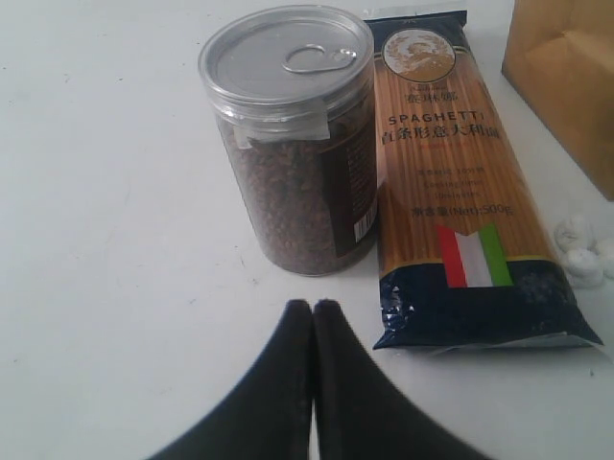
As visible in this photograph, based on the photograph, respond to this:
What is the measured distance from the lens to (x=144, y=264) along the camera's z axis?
28.4cm

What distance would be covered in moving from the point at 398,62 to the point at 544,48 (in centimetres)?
9.4

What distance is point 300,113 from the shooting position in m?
0.179

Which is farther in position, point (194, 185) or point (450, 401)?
point (194, 185)

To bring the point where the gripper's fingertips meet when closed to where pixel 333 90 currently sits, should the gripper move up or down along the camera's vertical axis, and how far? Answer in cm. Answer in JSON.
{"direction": "up", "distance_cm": 7.6}

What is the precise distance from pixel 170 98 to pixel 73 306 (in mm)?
200

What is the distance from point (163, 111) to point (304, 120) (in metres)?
0.242

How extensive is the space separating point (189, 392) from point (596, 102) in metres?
0.263

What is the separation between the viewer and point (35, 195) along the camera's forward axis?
33.8cm

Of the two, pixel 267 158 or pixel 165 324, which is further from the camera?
pixel 165 324

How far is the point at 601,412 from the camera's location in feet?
0.656

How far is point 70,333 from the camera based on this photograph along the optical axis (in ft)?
0.848

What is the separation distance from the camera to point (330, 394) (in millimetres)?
76

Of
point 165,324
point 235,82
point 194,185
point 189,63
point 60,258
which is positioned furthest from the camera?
point 189,63

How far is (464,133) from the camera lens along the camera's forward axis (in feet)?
0.935

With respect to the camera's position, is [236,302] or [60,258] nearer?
[236,302]

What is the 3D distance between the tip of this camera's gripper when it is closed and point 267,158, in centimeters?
9.6

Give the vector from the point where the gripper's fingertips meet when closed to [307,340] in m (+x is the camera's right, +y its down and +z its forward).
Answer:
(-0.001, -0.006, -0.026)

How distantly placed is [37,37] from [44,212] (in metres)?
0.284

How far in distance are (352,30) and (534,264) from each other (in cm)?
13.7

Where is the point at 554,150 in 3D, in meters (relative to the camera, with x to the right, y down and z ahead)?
(0.159, -0.037, 0.306)

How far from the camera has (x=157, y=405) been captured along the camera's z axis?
22.6 centimetres

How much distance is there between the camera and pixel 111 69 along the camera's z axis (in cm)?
44.5

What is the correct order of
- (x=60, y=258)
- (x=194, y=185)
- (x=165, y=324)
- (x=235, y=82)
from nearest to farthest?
(x=235, y=82) < (x=165, y=324) < (x=60, y=258) < (x=194, y=185)

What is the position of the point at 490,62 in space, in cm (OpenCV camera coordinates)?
(14.7, -11.7, 38.0)

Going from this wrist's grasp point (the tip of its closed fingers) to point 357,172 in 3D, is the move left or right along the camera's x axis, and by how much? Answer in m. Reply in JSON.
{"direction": "right", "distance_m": 0.022}

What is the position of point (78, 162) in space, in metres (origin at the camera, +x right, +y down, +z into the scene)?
(-0.171, -0.035, 0.358)
